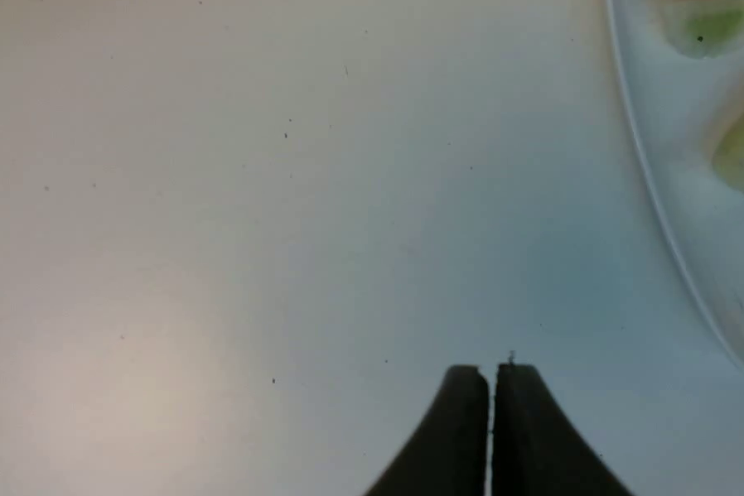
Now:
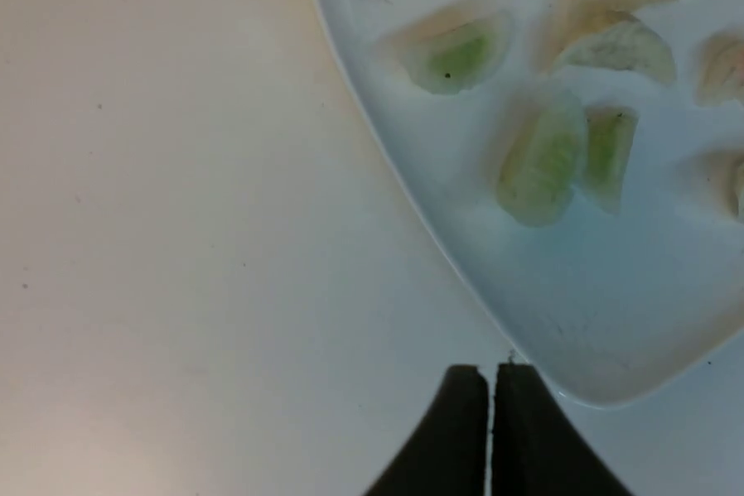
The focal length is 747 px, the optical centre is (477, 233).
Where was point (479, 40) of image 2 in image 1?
[739, 13]
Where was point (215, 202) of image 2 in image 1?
[464, 103]
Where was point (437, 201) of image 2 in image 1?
[657, 155]
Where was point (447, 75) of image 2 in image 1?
[700, 38]
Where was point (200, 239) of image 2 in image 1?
[444, 133]
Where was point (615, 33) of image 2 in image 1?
out of view
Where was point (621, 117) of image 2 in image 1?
out of view
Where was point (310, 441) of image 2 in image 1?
[494, 343]
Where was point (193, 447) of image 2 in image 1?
[395, 318]
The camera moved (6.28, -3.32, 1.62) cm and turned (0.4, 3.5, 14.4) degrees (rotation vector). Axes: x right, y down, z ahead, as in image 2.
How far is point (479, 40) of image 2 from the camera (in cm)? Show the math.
Match in image 1: (739, 13)
Lens distortion: small
Corrected for the turn = (739, 13) rotated by (-0.4, -3.5, -14.4) degrees = (628, -29)
Parallax in x = 628 - 479 = 149 px
Pixels from centre = 628 - 477 = 151 px
Depth = (focal length * move right - pixels from centre * move ahead) / parallax = (747 * 6.28 - 151 * 1.62) / 149 = (4691.16 - 244.62) / 149 = 4446.54 / 149 = 29.8 cm
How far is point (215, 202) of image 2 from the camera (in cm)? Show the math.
Match in image 1: (464, 103)
Lens distortion: small
Corrected for the turn = (464, 103) rotated by (-0.4, -3.5, -14.4) degrees = (387, 121)
Parallax in x = 387 - 215 = 172 px
Pixels from centre = 387 - 477 = -90 px
Depth = (focal length * move right - pixels from centre * move ahead) / parallax = (747 * 6.28 - (-90) * 1.62) / 172 = (4691.16 - (-145.8)) / 172 = 4836.96 / 172 = 28.1 cm
